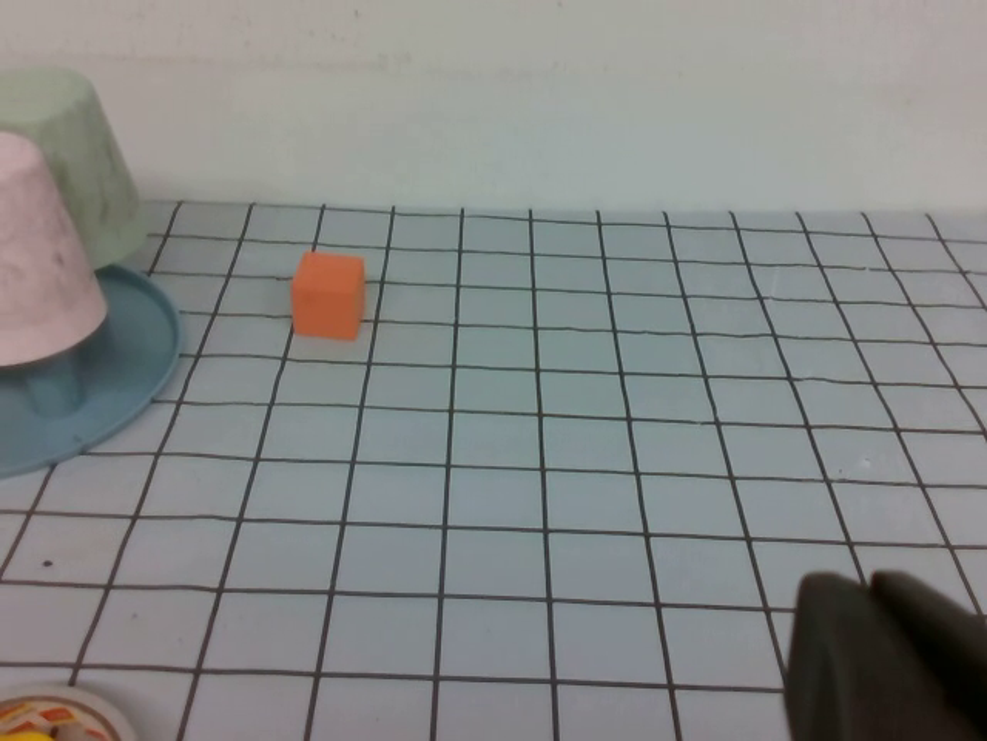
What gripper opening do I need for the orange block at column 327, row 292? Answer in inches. about 1.7 in
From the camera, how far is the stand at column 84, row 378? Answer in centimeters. about 50.8 cm
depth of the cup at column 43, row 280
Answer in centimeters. about 41.1 cm
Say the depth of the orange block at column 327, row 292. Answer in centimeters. about 53.8 cm
